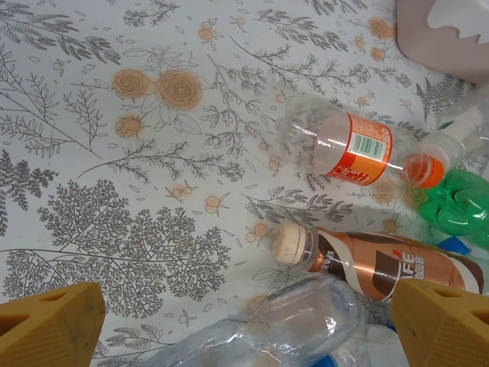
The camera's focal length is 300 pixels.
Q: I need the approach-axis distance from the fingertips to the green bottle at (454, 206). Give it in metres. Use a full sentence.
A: Along the tool axis, the green bottle at (454, 206) sits beyond the tool tip by 0.172 metres.
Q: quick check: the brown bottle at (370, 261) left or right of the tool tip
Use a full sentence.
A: Relative to the end effector, the brown bottle at (370, 261) falls on the right.
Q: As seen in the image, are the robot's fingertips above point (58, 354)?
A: Yes.
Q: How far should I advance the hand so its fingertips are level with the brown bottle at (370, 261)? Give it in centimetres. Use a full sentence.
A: The axial distance from the jaws to the brown bottle at (370, 261) is 11.4 centimetres.
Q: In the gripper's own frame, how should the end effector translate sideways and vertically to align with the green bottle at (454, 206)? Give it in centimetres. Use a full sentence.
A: To line the gripper up with the green bottle at (454, 206) in its own frame, it should move 19.2 centimetres to the right and 6.5 centimetres down.
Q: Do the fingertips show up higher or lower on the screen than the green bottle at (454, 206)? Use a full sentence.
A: In the photo, the fingertips appear lower than the green bottle at (454, 206).
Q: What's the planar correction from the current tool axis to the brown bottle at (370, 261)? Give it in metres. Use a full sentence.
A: The sideways and vertical offset from the gripper's axis to the brown bottle at (370, 261) is 0.096 metres to the right and 0.081 metres down.
